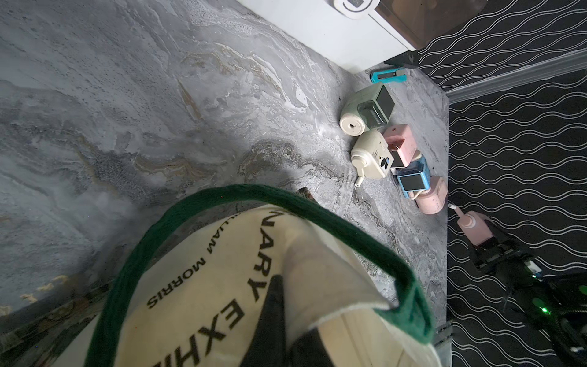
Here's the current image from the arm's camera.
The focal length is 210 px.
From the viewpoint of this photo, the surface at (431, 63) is 0.63 m away.
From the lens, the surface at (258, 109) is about 0.31 m away.
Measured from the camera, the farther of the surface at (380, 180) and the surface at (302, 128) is the surface at (380, 180).
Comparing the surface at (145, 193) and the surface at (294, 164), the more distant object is the surface at (294, 164).
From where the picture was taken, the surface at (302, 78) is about 0.36 m away.
